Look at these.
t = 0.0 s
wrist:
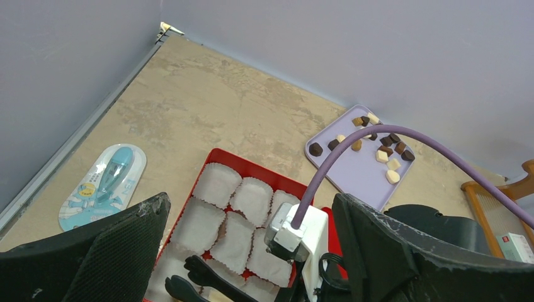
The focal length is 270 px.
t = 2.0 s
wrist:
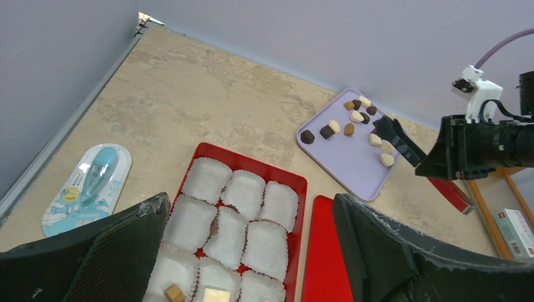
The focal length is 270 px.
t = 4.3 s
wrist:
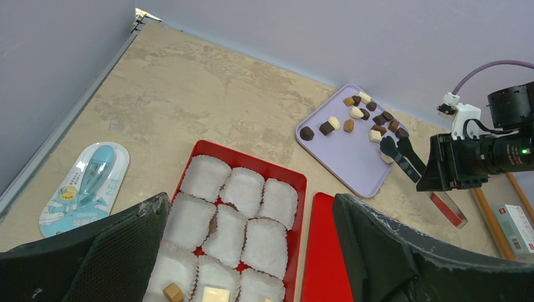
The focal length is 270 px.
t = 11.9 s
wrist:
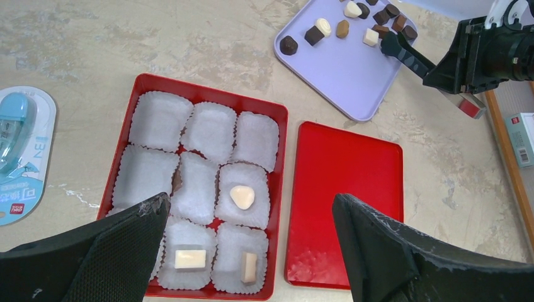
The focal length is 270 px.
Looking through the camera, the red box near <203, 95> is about 37.0 cm away.
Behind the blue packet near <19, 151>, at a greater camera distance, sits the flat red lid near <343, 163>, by 13.8 cm.
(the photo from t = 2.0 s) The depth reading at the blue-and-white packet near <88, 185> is 39.2 cm.
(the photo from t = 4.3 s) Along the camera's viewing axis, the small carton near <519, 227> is 60.3 cm out.
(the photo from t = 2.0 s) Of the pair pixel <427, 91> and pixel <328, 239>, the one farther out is pixel <427, 91>.
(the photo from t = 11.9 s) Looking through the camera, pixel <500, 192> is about 55.1 cm away.
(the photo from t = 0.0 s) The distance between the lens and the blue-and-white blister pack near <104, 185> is 40.6 cm.
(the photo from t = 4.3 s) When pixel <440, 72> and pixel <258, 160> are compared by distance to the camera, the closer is pixel <258, 160>.
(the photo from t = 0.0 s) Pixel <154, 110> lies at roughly 52.9 cm from the camera.
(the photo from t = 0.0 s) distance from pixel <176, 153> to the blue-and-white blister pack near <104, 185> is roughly 12.7 cm
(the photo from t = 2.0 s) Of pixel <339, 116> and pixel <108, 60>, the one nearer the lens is pixel <108, 60>.
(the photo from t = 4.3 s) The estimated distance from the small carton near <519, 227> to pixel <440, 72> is 40.3 cm.
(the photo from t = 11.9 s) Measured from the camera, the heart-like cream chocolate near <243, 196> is 36.5 cm away.
